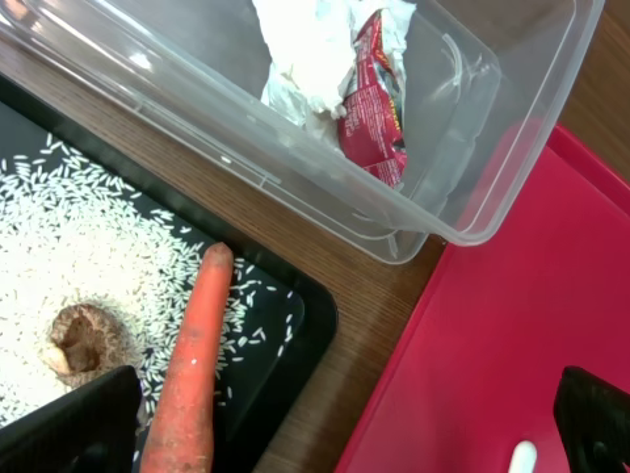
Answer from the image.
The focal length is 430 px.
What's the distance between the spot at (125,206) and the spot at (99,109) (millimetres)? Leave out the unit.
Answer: 59
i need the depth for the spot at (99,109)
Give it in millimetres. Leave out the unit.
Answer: 259
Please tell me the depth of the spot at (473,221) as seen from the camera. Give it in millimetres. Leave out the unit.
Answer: 212
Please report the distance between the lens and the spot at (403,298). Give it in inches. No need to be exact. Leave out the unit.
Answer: 12
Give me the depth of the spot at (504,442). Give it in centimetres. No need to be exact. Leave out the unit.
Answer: 32
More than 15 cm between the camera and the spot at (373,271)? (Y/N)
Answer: Y
